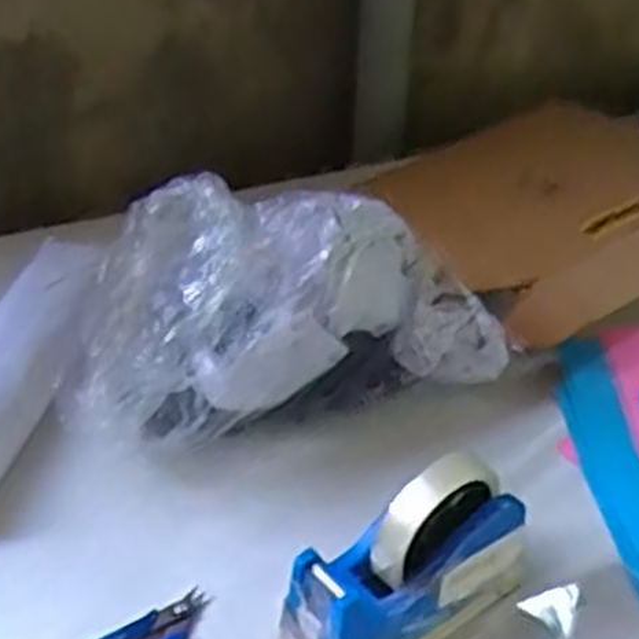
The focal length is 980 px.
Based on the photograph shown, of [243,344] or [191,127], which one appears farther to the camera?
[191,127]

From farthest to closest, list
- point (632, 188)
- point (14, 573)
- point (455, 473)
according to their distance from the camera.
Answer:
point (632, 188), point (14, 573), point (455, 473)

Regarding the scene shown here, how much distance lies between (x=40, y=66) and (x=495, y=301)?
50.6 centimetres

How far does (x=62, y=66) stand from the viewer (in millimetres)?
968

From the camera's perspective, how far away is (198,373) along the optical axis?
2.091ft

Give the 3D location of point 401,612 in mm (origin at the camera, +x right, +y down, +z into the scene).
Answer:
(48, 171, 576)

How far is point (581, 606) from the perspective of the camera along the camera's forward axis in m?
0.63

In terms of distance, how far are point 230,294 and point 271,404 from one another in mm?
106

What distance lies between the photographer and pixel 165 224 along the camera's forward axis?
0.72 metres

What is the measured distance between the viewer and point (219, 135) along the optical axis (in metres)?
1.13

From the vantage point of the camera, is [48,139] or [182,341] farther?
[48,139]

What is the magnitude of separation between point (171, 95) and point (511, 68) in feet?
1.38

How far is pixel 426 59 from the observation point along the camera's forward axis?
45.54 inches

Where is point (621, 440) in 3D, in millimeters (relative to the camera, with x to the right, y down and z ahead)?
(227, 91, 749)

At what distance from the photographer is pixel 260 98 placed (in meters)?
1.12

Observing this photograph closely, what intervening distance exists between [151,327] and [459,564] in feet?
0.79

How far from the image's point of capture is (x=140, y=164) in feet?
3.61

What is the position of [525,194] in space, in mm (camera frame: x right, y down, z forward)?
(190, -115, 912)

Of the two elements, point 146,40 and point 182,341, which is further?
point 146,40

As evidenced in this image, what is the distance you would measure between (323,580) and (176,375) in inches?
6.58

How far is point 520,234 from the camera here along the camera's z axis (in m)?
0.88

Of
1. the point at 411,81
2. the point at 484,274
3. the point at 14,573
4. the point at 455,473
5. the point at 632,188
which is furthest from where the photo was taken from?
the point at 411,81

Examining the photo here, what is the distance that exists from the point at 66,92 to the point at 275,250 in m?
0.41
